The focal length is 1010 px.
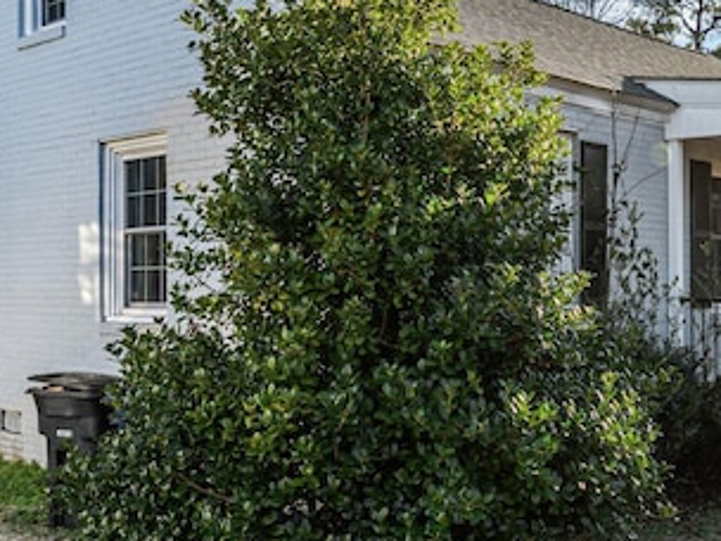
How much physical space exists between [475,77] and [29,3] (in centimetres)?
641

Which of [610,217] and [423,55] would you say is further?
[610,217]

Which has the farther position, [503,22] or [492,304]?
[503,22]

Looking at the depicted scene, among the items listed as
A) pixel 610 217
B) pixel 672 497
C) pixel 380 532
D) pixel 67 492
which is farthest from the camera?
pixel 610 217

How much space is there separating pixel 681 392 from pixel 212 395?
3771mm

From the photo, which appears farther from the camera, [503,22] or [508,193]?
[503,22]

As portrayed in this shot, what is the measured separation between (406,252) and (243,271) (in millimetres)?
768

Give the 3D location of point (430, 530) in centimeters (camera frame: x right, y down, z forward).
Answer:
(29, 104, 412)

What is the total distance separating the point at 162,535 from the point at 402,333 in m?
1.36

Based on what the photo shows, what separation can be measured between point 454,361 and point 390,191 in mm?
790

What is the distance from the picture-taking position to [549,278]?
15.4 feet

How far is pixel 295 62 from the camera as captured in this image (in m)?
4.77

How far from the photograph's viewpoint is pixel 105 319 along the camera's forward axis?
862 centimetres

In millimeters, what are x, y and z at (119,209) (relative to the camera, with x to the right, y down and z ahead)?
(-2010, -519, 8720)

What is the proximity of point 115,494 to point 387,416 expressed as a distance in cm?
140

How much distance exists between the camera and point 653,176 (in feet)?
30.0

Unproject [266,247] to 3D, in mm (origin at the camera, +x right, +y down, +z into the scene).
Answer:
(-407, -103, 4516)

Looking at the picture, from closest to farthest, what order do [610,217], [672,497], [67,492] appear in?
[67,492] → [672,497] → [610,217]

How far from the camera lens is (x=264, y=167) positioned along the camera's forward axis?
4689 millimetres

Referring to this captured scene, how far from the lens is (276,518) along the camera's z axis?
173 inches

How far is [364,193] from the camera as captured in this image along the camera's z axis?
14.9ft

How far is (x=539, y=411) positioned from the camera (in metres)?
4.20

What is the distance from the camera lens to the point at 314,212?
14.8 ft
